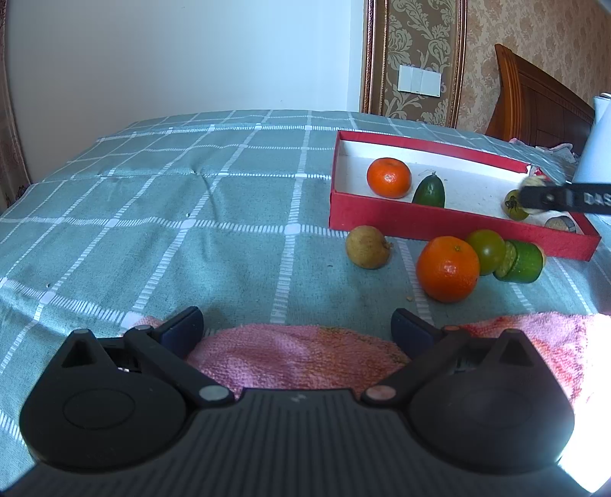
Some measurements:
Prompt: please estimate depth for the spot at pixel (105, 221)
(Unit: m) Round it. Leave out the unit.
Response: 0.24

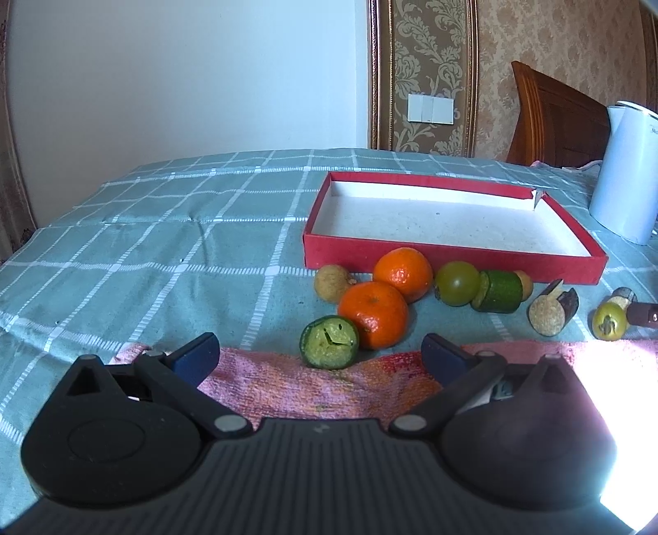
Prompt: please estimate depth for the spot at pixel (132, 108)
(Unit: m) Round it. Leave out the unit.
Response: 0.73

